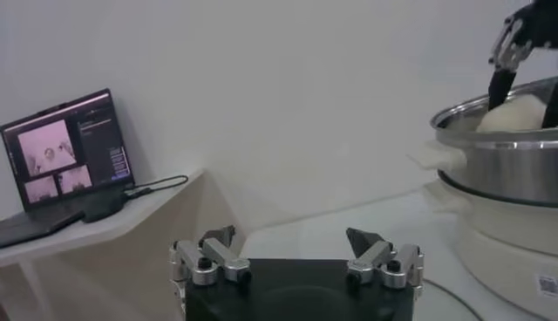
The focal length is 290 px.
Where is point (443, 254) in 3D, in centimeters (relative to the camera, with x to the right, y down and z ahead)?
(26.4, 15.0, 46.0)

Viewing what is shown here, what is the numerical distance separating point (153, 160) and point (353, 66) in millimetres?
564

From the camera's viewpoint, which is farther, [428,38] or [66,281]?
[66,281]

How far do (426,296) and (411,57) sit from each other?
47.9 cm

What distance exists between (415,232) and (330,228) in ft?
0.586

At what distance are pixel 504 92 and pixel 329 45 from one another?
385mm

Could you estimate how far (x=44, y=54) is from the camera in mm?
750

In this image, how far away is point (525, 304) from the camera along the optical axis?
32.4 cm

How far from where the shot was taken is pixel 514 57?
31.4 cm

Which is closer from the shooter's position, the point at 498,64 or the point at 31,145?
the point at 498,64

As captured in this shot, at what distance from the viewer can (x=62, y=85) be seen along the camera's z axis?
2.504ft

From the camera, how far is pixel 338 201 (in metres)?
0.726

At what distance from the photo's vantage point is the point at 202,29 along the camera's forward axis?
675 mm

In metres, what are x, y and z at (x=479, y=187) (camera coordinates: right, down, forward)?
(0.227, 0.029, 0.324)

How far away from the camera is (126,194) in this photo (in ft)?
1.960

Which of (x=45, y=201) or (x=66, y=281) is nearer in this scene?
(x=45, y=201)

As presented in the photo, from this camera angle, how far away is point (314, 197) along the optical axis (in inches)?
28.90

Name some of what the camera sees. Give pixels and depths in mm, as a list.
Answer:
- steamer [496,148]: 289 mm
- laptop [66,156]: 764 mm
